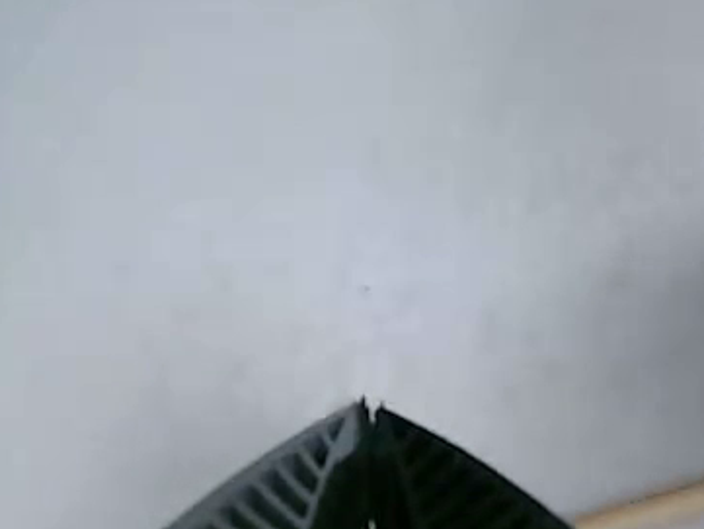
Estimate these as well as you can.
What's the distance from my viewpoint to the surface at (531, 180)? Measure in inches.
Around 9.1 in
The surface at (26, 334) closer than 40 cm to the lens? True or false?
True
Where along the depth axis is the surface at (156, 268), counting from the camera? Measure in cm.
Around 26.4 cm
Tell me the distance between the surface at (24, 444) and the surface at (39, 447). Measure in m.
Around 0.006 m
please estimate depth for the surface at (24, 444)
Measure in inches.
Around 9.7 in
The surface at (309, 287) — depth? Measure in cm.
Around 24.0 cm
